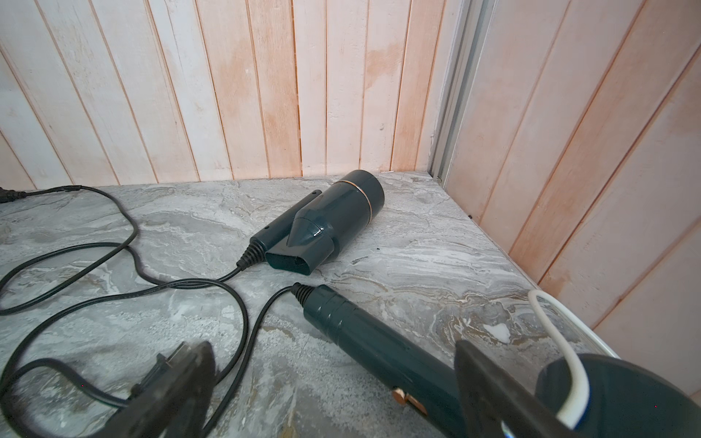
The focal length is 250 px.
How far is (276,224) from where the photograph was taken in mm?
300

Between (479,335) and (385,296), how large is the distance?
0.293 ft

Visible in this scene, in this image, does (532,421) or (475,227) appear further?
(475,227)

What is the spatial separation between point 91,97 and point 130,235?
0.866ft

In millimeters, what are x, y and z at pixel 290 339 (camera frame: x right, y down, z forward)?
(-41, 104, 219)

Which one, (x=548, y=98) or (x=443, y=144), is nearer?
(x=548, y=98)

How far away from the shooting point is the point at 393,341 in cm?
18.1

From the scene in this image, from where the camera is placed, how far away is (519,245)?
1.125 feet

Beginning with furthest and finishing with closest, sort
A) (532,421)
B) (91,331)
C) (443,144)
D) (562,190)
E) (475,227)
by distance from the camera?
(443,144) > (475,227) > (562,190) > (91,331) > (532,421)

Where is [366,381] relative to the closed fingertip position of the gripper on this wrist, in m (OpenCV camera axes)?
(0.024, 0.071, 0.098)

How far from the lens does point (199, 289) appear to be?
263 mm

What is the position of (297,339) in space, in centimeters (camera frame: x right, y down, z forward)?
(-3.5, 10.4, 22.0)

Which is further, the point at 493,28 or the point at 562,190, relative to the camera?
the point at 493,28

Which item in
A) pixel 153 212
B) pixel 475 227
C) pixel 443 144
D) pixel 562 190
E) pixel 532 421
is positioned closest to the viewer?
pixel 532 421

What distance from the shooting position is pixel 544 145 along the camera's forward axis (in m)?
0.304

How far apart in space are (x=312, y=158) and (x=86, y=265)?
35.5 cm

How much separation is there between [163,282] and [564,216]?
457mm

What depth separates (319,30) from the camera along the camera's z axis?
0.388 metres

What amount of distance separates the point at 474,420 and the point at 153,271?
0.327 meters

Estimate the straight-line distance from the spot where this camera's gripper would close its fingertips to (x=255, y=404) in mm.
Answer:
132

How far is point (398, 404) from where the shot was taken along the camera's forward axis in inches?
7.14

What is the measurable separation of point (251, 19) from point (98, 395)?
45.1 centimetres

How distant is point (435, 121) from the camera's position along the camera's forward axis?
1.539 ft

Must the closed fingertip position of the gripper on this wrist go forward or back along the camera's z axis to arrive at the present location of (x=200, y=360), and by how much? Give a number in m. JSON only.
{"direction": "back", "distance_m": 0.017}

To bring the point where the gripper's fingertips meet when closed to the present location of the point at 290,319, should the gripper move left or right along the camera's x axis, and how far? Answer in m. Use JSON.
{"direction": "left", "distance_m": 0.044}

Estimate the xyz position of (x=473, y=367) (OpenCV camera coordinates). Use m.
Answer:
(0.048, 0.050, 0.086)

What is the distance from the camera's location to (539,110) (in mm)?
307
